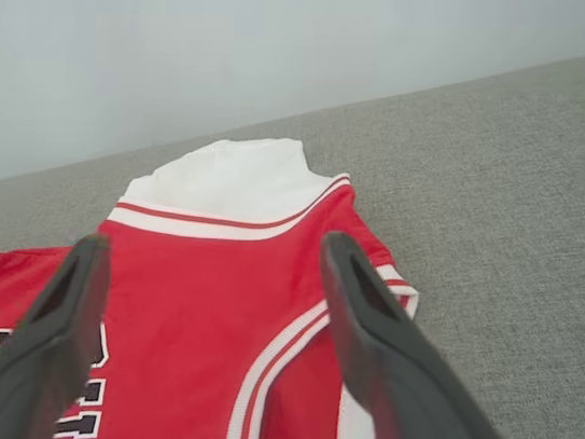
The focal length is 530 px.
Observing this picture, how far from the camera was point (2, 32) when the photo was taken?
1.776 ft

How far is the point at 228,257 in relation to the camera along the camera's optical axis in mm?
270

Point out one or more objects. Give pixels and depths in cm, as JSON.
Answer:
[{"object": "jersey", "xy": [202, 314], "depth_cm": 24.6}]

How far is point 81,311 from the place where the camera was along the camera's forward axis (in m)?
0.084

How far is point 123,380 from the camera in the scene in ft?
0.744

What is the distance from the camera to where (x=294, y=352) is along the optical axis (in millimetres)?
217

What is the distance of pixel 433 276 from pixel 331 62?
36.3cm

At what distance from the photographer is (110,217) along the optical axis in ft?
0.989

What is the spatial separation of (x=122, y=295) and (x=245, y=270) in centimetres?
6.3

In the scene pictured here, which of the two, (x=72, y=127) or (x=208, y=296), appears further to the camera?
(x=72, y=127)

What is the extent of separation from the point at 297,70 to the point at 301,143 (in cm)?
24.0

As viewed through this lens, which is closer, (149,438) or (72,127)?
(149,438)

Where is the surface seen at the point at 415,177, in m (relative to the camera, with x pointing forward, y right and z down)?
(0.317, 0.071, -0.025)

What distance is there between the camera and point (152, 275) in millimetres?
268

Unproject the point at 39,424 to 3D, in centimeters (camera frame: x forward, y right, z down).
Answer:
(6.9, -3.4, 2.8)

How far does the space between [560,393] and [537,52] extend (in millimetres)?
445

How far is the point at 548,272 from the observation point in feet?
0.800

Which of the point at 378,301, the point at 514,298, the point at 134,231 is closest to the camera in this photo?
the point at 378,301
